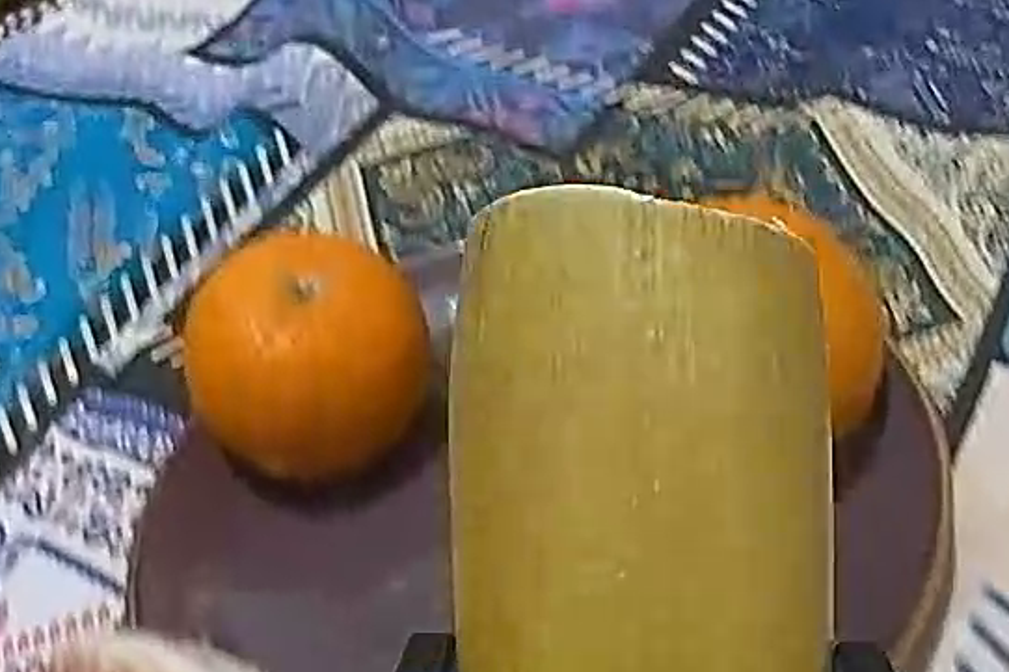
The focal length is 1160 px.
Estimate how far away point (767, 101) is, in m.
0.410
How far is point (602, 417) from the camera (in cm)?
10.0
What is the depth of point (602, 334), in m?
0.101
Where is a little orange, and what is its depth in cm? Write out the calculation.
Location: (300, 334)
Edge pixels: (308, 229), (308, 483)
Apparent span = 483 - 229 = 254 px
Actual span: about 6.4 cm
Distance from the camera = focal length * actual span / apparent span = 1160 * 6.4 / 254 = 29.2 cm
